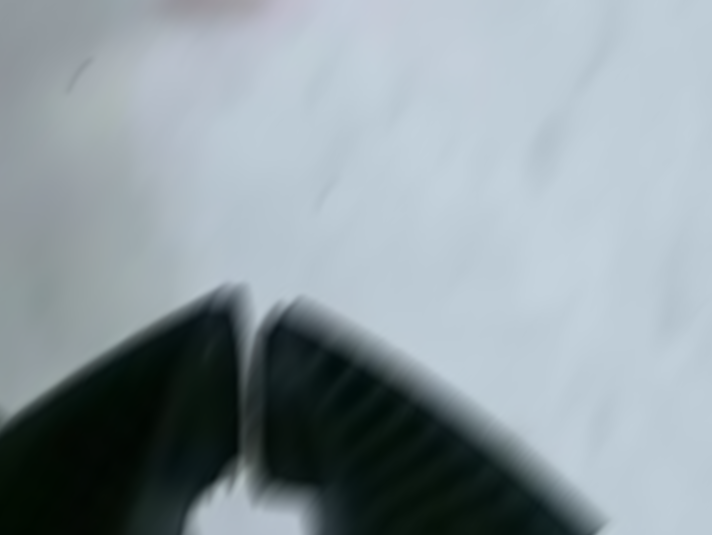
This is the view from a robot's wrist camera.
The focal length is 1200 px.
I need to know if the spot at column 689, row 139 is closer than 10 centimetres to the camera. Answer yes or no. No
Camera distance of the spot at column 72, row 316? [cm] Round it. 18 centimetres
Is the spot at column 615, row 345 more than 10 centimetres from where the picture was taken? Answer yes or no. Yes
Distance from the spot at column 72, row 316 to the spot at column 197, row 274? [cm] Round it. 2 centimetres
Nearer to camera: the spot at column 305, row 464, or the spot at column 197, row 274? The spot at column 305, row 464
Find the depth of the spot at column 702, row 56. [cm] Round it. 20 centimetres
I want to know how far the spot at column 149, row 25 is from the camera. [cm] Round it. 18 centimetres
